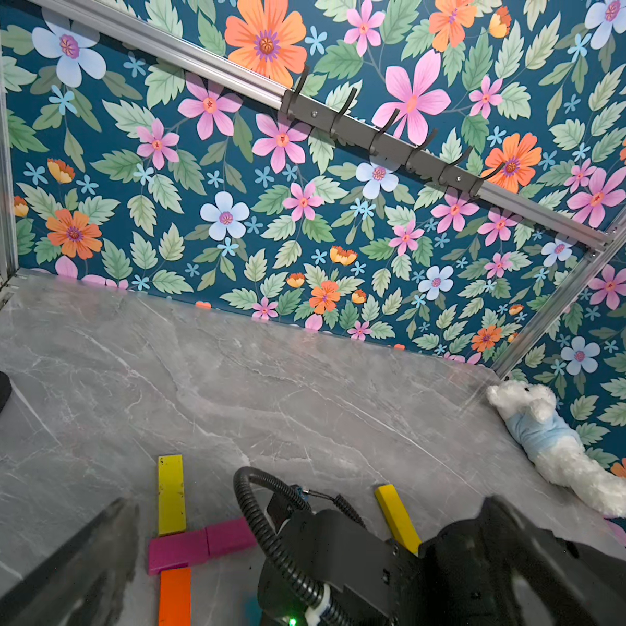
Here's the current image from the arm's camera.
What's the forward offset of the yellow block at pixel (171, 464) from the fingertips along the tool axis?
A: 251 mm
B: 500 mm

A

Q: lateral offset of the yellow block at pixel (171, 464) from the end effector's fingertips.
A: left 181 mm
B: right 181 mm

A

